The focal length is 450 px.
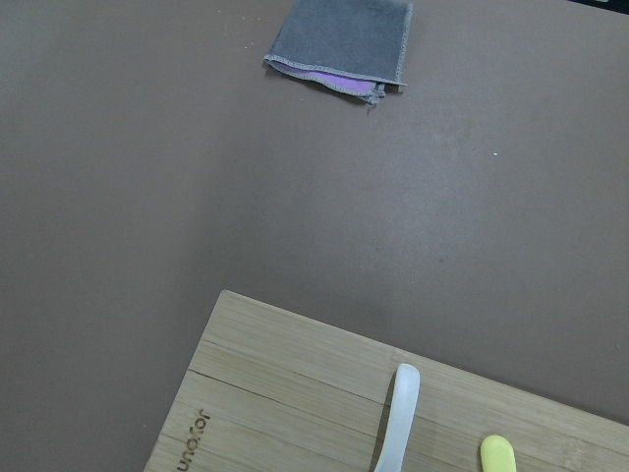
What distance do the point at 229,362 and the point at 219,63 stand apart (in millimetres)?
292

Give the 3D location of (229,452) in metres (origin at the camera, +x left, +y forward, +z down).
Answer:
(0.058, 0.306, 0.147)

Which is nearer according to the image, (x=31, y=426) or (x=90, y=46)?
(x=31, y=426)

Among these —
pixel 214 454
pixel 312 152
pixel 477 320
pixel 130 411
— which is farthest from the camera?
pixel 312 152

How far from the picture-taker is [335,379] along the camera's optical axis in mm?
326

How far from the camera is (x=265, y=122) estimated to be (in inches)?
16.84

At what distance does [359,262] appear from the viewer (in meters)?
0.379

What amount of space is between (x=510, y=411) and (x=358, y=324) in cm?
12.4

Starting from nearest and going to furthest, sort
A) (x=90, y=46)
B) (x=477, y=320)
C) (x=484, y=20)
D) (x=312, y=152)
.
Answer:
(x=477, y=320) → (x=312, y=152) → (x=90, y=46) → (x=484, y=20)

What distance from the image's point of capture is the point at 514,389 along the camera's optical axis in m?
0.328

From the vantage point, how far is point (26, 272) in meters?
0.363

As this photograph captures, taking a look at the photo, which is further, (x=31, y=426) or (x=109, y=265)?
(x=109, y=265)

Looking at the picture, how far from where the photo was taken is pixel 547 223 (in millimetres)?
400

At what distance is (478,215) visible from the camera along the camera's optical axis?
0.400m

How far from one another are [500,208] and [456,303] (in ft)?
0.325

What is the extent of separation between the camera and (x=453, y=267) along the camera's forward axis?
14.99 inches

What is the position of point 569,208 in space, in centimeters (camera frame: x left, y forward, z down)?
(-22.7, 40.6, -2.3)

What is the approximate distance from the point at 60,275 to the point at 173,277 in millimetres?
90

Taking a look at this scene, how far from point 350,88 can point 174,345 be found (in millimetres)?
282

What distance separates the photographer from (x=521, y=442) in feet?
1.031

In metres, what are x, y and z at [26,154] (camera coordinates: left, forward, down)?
(0.258, 0.404, -0.071)

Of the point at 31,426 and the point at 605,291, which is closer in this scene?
the point at 31,426

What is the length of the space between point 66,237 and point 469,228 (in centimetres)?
34.1
